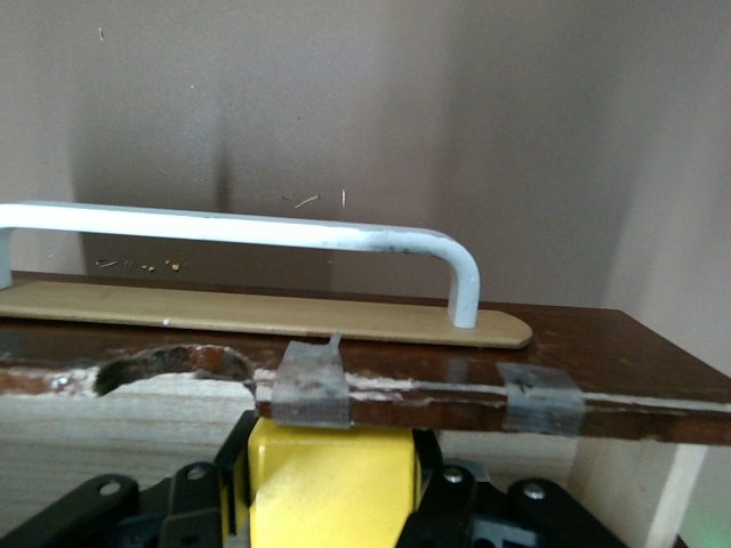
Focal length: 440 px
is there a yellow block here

yes

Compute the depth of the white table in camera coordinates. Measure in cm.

I don't see any white table in this image.

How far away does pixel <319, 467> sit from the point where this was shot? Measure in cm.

around 13.4 centimeters

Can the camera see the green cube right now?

no

